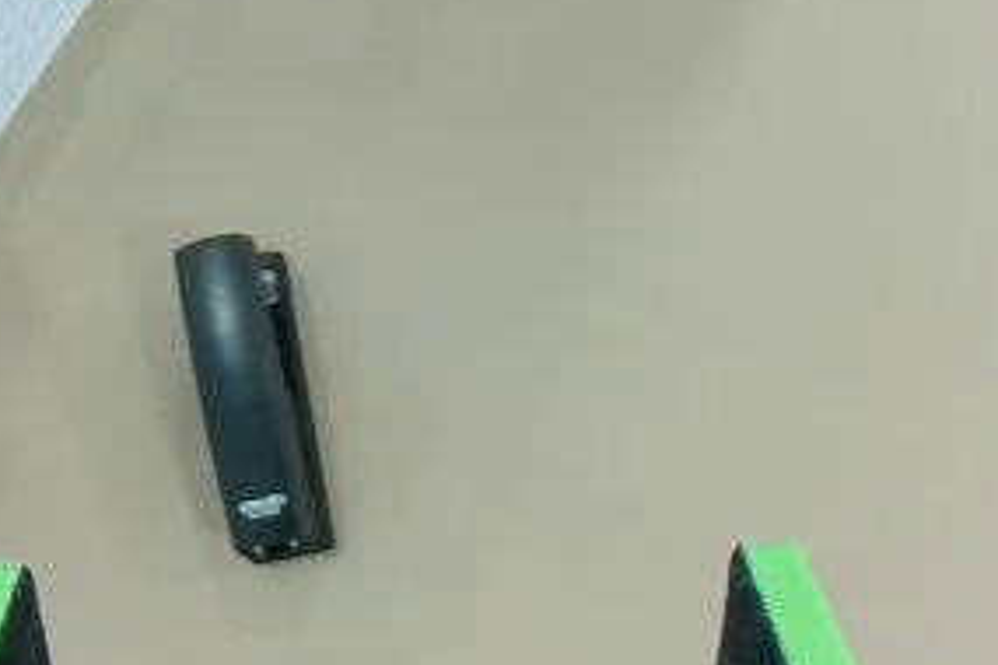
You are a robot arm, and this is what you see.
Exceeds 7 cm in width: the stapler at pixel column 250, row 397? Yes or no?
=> no
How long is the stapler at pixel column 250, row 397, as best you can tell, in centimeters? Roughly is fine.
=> 12 cm, roughly.
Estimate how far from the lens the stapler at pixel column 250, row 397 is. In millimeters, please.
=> The depth is 439 mm.
